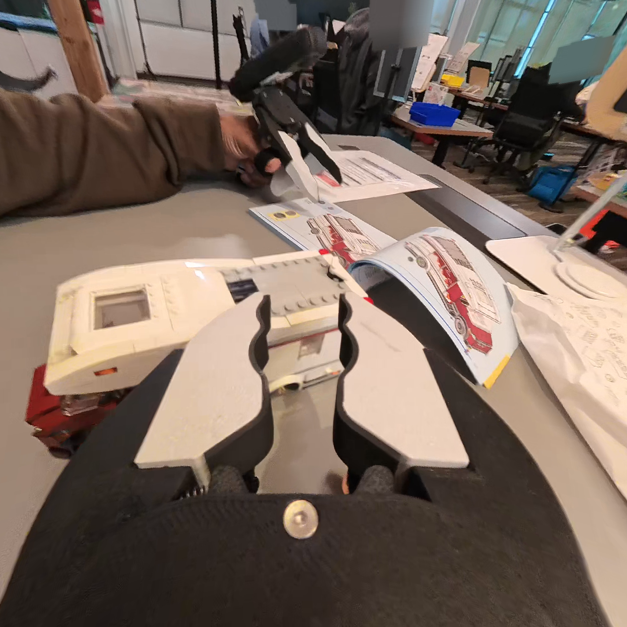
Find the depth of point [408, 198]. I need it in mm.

Its depth is about 517 millimetres.

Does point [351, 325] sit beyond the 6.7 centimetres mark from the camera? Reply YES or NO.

YES

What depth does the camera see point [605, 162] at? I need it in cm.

Somewhere near 307.6 centimetres.

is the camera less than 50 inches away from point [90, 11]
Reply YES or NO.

NO

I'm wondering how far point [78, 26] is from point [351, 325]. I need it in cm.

Best guess: 306.8 centimetres.

